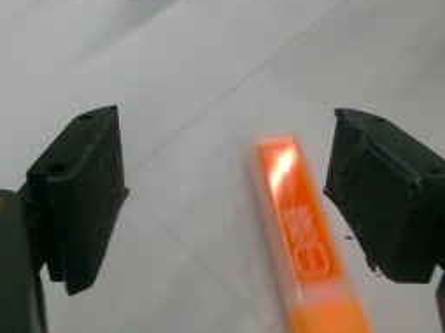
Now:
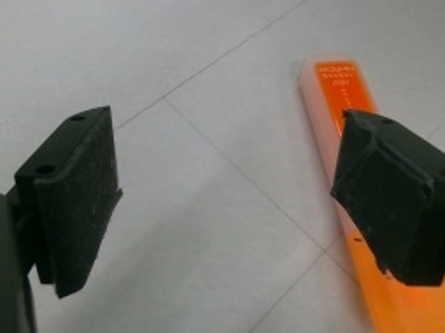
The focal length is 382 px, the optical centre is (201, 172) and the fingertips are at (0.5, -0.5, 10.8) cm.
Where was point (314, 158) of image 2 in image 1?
[258, 234]
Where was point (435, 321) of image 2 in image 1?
out of view
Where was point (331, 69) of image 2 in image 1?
[272, 148]
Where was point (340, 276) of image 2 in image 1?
out of view
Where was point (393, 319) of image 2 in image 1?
out of view
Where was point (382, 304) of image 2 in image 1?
out of view
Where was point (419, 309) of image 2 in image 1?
out of view
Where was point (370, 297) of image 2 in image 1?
out of view
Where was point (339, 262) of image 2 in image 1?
out of view
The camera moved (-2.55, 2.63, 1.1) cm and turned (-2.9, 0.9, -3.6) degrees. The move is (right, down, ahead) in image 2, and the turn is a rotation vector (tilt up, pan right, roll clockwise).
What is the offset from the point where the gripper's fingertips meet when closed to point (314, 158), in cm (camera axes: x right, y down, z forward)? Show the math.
Same point in image 1: (258, 234)
Lens distortion: small
Without the rotation = (258, 234) rotated by (2.9, -0.9, 3.6) degrees = (248, 217)
Shift in x = 248 - 314 = -66 px
Pixels from centre = 248 - 201 = 47 px
Depth = (focal length * move right - pixels from centre * move ahead) / shift = (382 * (-2.55) - 47 * 1.1) / (-66) = (-974.1 - 51.7) / (-66) = -1025.8 / (-66) = 15.5 cm
Right of the camera = (x - centre x) * depth / focal length = (314 - 201) * 15.5 / 382 = 4.6 cm
Down from the camera = (y - centre y) * depth / focal length = (158 - 172) * 15.5 / 382 = -0.6 cm
Offset = (right, down, depth) - fingertips = (4.6, -0.6, 15.5) - (0.5, -0.5, 10.8) = (4.1, -0.1, 4.7) cm
Would the fingertips close on that exact spot? no
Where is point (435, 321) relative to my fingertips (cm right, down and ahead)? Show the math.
Same point in image 1: out of view, so can't triangulate
Depth ≈ 11.6 cm
Right of the camera = (x - centre x) * depth / focal length = (435 - 201) * 11.6 / 382 = 7.1 cm
Down from the camera = (y - centre y) * depth / focal length = (321 - 172) * 11.6 / 382 = 4.5 cm
Offset = (right, down, depth) - fingertips = (7.1, 4.5, 11.6) - (0.5, -0.5, 10.8) = (6.6, 5.0, 0.8) cm
Would the fingertips close on that exact spot? no
